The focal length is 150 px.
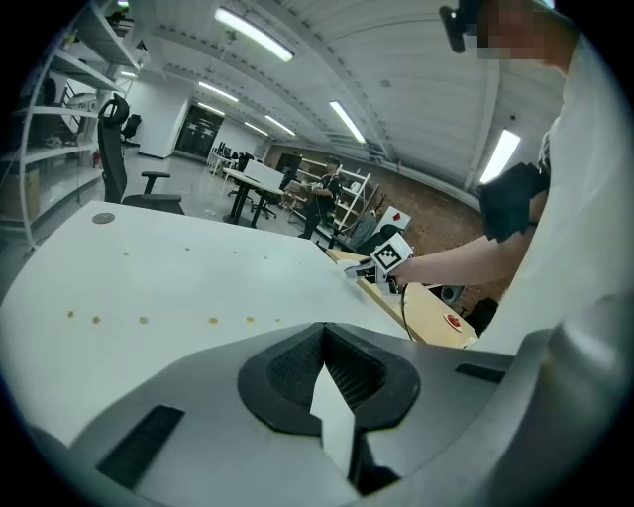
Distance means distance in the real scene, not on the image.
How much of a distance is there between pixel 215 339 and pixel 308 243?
1.703ft

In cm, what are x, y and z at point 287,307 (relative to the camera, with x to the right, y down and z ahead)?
(-6.2, 10.7, 27.0)

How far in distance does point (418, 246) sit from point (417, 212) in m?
0.82

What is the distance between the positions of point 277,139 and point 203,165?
3.17m

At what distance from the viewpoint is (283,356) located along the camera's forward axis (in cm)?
6.6

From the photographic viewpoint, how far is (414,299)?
0.69m

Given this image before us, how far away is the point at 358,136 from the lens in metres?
2.64

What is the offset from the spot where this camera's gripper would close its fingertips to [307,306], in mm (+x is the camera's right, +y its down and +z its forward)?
(-35, 62, 190)

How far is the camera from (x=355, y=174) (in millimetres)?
3554

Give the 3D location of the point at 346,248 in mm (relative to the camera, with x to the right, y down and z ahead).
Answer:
(195, -24, 1139)

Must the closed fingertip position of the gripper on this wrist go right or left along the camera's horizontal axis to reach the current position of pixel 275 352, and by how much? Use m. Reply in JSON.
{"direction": "left", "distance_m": 0.031}

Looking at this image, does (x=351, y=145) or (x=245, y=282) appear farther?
(x=351, y=145)

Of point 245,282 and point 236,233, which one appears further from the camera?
point 236,233

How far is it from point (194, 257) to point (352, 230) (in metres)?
3.88

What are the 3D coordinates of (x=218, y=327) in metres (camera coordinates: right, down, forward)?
(-0.139, 0.104, 0.167)

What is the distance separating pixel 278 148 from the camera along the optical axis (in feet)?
16.00

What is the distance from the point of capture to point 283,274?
355 mm

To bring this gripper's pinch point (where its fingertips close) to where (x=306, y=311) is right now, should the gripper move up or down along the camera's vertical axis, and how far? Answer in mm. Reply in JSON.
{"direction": "down", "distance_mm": 67}

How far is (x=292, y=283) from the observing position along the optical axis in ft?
1.12

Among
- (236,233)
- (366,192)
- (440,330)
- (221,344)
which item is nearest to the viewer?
(221,344)

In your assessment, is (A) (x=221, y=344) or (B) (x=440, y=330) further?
(B) (x=440, y=330)

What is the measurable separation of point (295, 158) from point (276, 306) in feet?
14.51

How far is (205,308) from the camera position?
0.18 m

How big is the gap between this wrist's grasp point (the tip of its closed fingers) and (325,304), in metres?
0.24

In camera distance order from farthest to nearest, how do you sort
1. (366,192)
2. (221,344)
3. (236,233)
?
(366,192)
(236,233)
(221,344)

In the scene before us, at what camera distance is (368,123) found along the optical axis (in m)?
2.37

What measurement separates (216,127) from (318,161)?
14.181 ft
